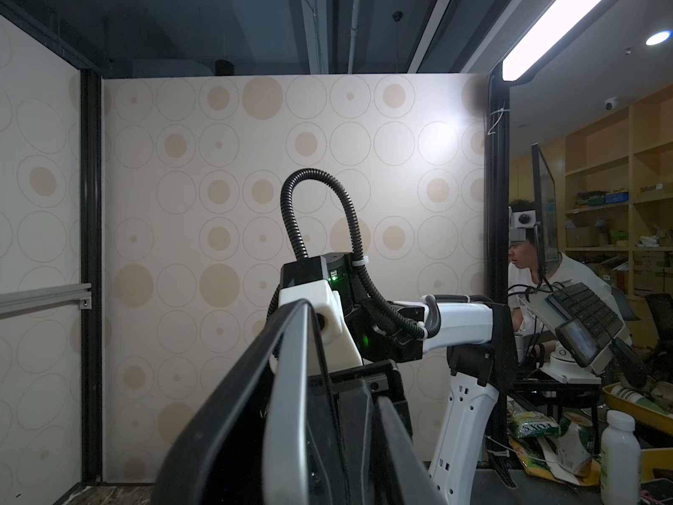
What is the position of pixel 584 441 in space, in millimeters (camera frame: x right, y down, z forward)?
(572, 407, 654)

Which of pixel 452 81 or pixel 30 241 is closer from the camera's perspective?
pixel 30 241

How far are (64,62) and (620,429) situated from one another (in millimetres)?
1440

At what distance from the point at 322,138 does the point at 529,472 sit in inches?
35.83

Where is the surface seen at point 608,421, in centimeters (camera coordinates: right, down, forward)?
(57.2, 33.0, 59.5)

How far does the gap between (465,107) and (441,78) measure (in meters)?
0.092

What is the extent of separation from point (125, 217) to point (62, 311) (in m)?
0.244

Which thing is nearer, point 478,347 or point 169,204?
point 478,347

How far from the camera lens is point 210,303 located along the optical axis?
727 millimetres

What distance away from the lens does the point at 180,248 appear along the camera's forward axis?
72.9 cm

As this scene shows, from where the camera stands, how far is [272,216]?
72.8cm

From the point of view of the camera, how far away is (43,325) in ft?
2.010

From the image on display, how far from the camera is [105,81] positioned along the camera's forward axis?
0.740 metres

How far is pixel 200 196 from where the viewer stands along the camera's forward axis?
0.731 meters

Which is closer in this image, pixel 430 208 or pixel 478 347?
pixel 478 347

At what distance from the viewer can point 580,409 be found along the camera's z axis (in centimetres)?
110.4

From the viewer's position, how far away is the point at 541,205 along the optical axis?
20.68 inches
